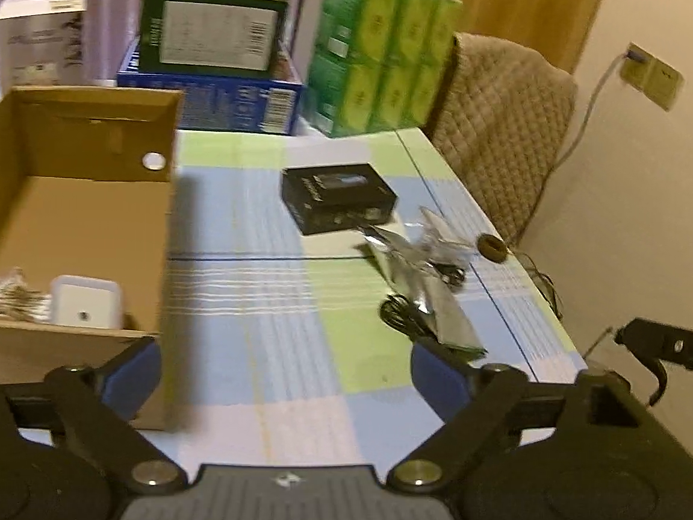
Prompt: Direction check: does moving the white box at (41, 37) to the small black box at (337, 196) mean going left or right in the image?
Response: Right

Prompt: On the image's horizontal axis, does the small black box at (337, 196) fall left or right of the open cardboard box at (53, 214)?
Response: Right

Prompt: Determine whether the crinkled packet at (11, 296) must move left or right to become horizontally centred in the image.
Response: Right

